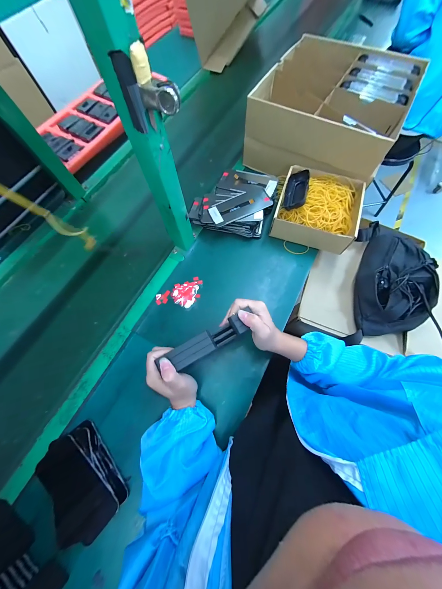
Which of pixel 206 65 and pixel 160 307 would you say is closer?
pixel 160 307

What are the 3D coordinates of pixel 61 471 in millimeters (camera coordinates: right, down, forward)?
(-290, 323, 370)

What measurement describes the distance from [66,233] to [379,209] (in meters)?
1.95

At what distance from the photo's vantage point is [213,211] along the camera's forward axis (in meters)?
0.53

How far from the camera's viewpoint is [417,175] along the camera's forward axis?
165.5cm

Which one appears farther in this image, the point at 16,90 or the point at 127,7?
the point at 16,90

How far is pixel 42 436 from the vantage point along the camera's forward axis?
0.40 m

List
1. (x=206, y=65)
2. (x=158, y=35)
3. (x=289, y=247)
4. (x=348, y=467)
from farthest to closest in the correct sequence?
(x=158, y=35) → (x=206, y=65) → (x=289, y=247) → (x=348, y=467)

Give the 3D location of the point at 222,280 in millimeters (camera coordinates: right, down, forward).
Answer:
(5, -36, 524)

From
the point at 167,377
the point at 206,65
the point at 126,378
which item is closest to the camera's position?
the point at 167,377

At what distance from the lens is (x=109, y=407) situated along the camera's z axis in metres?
0.42

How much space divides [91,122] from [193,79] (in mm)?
518

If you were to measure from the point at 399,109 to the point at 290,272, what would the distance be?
1.501 ft

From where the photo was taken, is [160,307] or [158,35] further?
[158,35]

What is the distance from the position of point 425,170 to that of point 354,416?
2.44m

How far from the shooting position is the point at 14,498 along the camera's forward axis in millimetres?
368

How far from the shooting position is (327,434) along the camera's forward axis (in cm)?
22.0

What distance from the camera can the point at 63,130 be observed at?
2.234 ft

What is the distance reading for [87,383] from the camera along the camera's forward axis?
1.449 feet

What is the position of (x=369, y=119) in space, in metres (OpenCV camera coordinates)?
(0.379, -0.447, 0.521)

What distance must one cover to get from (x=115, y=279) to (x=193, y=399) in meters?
0.37

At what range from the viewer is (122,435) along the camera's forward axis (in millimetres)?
410

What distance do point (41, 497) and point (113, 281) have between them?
443 millimetres
